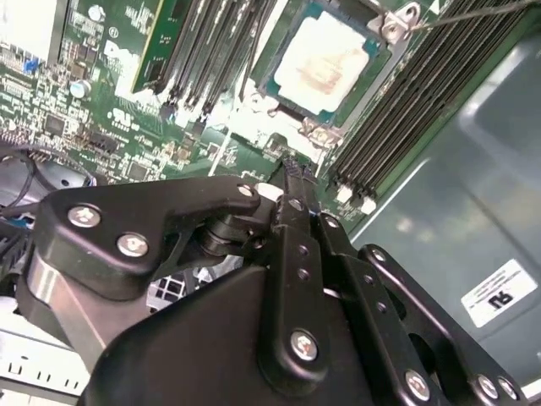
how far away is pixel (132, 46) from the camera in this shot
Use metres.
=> 0.190 m.
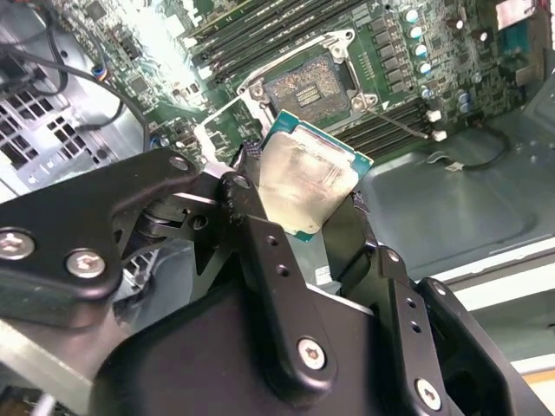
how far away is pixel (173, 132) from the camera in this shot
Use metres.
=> 0.310 m.
